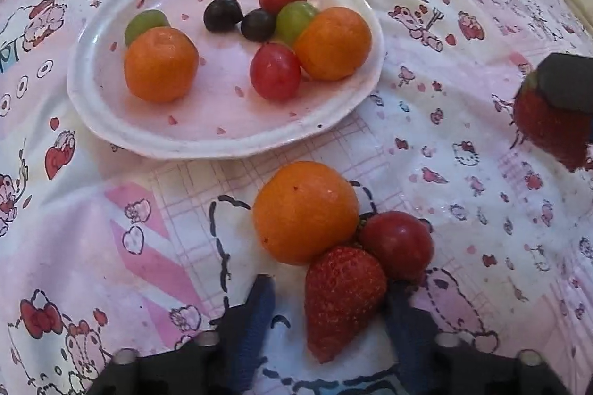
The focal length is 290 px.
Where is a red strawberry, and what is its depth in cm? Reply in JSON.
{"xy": [346, 283], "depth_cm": 9.9}
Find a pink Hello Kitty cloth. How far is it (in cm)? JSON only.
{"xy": [87, 249], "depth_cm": 9.9}
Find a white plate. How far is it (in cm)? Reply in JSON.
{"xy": [221, 119], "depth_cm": 13.8}
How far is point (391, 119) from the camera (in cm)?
16.1
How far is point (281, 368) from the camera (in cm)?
10.1
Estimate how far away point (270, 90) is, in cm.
14.1
